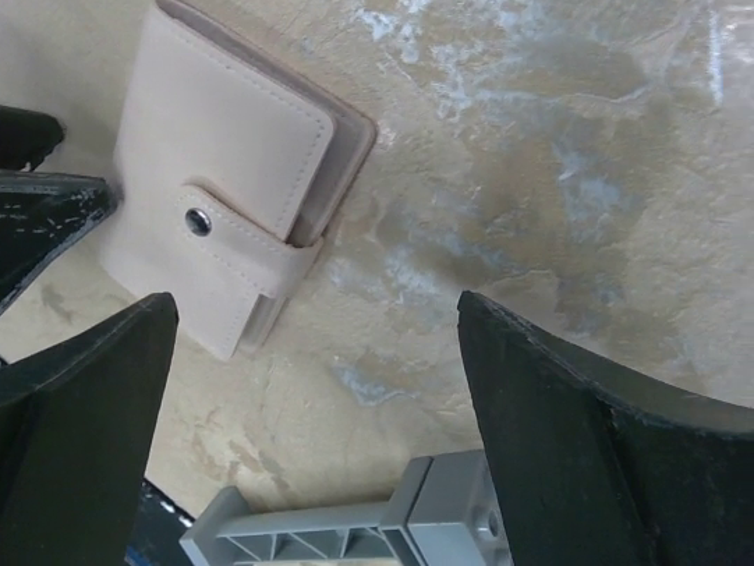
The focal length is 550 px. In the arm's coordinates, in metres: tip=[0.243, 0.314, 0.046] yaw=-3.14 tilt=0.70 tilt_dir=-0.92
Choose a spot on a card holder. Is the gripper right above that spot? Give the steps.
Card holder: at (239, 158)
Going straight down, the gripper lands at: (360, 265)
Offset right in the picture: about -0.031 m
Offset up in the picture: about 0.036 m
Picture right, in the arm's axes = (cos(yaw), sin(yaw)) = (cos(-3.14), sin(-3.14)) = (-1.000, -0.002)
Picture up, in the arm's axes = (-sin(yaw), cos(yaw)) = (0.002, -1.000)
Move = offset right * picture right + offset up * picture up = -0.031 * (-1.000, -0.002) + 0.036 * (0.002, -1.000) = (0.031, -0.036) m
Goal = tip + move = (0.243, 0.314) + (0.031, -0.036) = (0.274, 0.278) m
Distance to move = sqrt(0.031^2 + (-0.036)^2) = 0.048 m
Lined up (within 0.02 m)? 0.048 >= 0.02, so no
